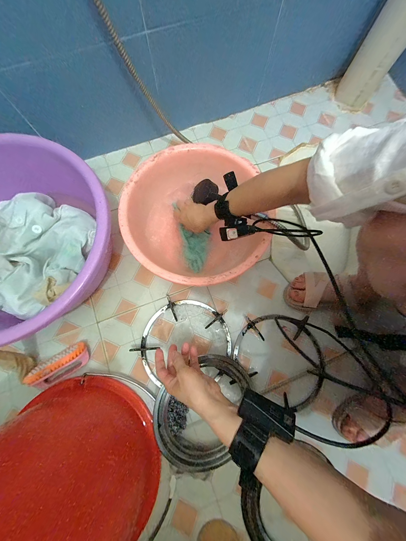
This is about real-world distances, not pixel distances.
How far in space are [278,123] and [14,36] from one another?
2.311 feet

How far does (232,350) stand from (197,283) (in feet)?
0.697

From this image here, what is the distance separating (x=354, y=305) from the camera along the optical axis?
0.471 m

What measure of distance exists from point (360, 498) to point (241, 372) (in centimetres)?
25.4

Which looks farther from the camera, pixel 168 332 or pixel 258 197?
pixel 168 332

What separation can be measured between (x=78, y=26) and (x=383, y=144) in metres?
0.608

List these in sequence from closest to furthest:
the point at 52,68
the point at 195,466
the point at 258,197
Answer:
the point at 258,197
the point at 195,466
the point at 52,68

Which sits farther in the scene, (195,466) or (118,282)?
(118,282)

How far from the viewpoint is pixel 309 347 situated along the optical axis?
50.5 cm

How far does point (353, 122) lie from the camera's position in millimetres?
706

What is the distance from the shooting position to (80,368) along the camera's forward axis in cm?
48.2

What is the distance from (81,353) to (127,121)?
0.654 meters

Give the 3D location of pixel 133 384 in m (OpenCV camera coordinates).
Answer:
(-0.167, 0.274, 0.479)

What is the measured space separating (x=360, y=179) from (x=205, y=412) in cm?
33.8

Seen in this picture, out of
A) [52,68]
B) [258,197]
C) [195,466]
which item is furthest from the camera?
[52,68]

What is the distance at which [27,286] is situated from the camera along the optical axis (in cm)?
45.1

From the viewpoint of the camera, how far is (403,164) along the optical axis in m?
0.168

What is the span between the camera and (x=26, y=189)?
0.537 meters

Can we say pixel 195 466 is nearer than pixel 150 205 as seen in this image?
Yes

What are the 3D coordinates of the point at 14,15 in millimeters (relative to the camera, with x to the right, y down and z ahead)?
(-358, -484, 376)

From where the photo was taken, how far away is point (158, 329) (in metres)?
0.512

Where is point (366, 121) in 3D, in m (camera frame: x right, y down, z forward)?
(0.584, -0.532, 0.708)

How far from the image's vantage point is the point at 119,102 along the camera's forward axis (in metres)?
0.542
